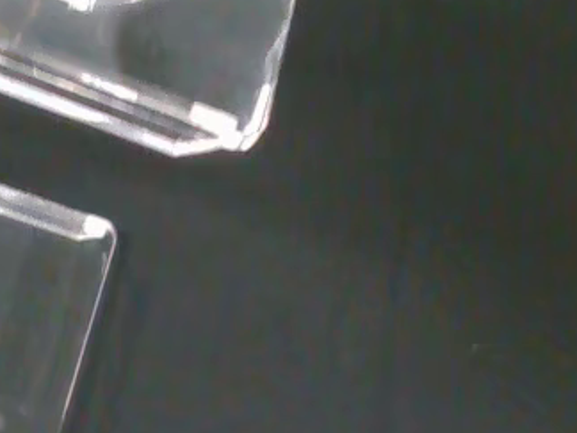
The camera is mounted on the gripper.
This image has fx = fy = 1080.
Q: Assess if the spot at pixel (121, 40) is at a larger distance from the camera than the spot at pixel (109, 357).
A: no
Q: Depth order question: does the spot at pixel (355, 8) come after the spot at pixel (223, 227) going away from the camera?
A: yes
Q: Tell me if the spot at pixel (549, 72) is farther away than the spot at pixel (455, 364).
A: yes
Q: Work out how far the spot at pixel (207, 214) is from the camera's viewpoint. Give it in m. Just the number.
A: 0.398
Q: Please determine how far apart the spot at pixel (207, 214) and the spot at pixel (355, 8) are. Give it in m. Just the number.
A: 0.136
